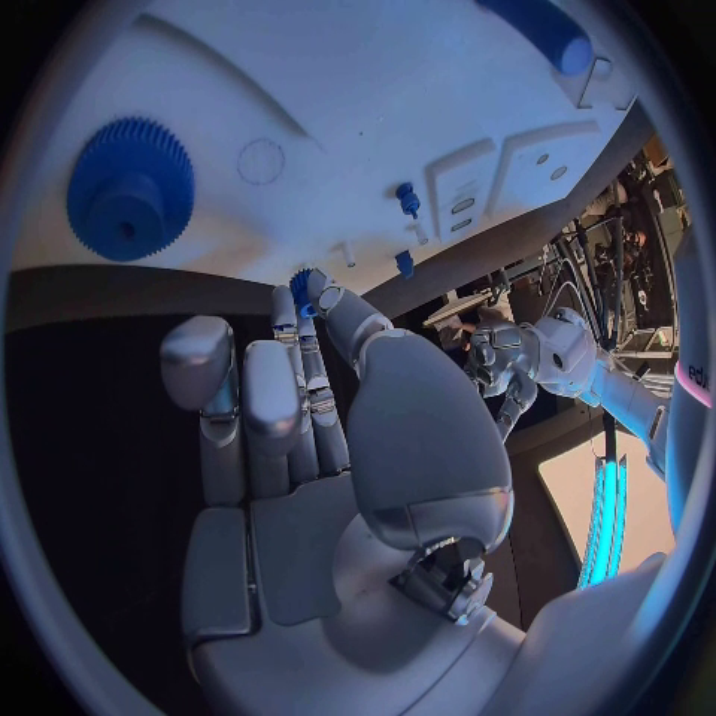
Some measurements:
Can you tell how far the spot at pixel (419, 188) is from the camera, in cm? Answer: 13
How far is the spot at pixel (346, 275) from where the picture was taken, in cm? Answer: 23
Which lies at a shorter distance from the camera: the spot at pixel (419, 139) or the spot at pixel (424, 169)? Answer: spot at pixel (419, 139)
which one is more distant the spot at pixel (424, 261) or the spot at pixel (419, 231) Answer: spot at pixel (424, 261)
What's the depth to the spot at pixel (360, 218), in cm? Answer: 14
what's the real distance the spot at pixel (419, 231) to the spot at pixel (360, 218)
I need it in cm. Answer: 7
